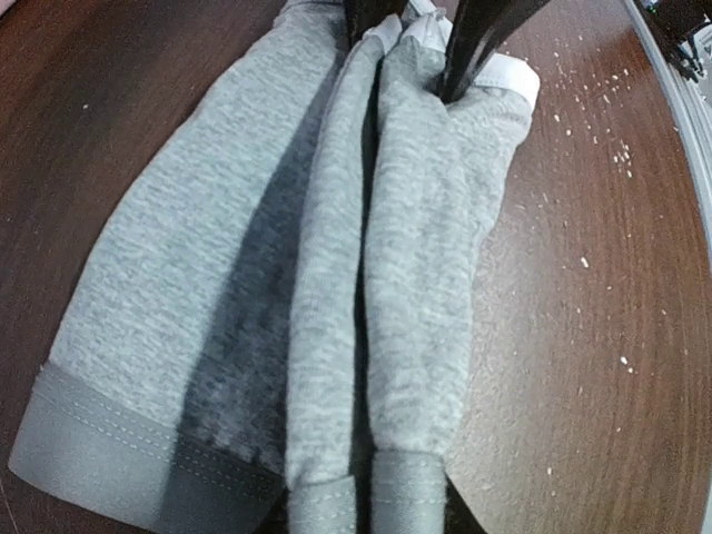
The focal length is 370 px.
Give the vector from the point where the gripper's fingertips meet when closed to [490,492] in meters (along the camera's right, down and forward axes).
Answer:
(0.042, 0.022, 0.018)

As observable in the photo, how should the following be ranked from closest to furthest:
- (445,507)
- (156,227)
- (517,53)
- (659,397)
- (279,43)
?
1. (445,507)
2. (156,227)
3. (279,43)
4. (659,397)
5. (517,53)

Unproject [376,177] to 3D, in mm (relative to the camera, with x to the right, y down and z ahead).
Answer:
(3, -26, 94)

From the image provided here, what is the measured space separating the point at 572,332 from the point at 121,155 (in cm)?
18.5

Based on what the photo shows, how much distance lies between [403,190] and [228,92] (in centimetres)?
6.8

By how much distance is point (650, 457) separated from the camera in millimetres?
136

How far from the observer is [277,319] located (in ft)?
0.314

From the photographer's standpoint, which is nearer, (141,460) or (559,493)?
(141,460)

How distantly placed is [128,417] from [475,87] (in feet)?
0.520

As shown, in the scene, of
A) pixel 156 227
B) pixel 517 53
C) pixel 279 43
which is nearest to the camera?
pixel 156 227

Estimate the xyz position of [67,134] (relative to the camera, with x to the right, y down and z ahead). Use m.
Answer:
(-0.111, -0.054, 0.101)

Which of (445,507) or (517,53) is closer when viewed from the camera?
(445,507)

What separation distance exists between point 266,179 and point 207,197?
18 mm

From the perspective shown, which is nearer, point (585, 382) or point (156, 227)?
point (156, 227)

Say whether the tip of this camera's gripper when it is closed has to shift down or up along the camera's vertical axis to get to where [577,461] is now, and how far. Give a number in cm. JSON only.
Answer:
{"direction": "down", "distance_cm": 2.2}

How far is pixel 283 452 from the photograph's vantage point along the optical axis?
0.283 ft

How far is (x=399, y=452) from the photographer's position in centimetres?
6.2

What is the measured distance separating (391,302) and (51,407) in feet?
0.310

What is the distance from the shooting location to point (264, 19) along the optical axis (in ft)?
0.451

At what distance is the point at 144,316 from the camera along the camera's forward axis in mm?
84

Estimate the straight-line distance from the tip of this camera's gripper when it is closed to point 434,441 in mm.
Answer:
38

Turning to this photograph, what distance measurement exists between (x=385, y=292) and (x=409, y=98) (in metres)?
0.071

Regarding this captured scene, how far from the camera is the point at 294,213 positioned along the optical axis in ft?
0.342

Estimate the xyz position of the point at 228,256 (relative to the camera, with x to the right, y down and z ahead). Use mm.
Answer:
(-37, -6, 95)

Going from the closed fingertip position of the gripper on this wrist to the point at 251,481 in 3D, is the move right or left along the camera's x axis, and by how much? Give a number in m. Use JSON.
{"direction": "left", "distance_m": 0.030}

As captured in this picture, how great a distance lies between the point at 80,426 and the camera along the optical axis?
0.073 metres

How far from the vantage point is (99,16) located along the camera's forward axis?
4.58 inches
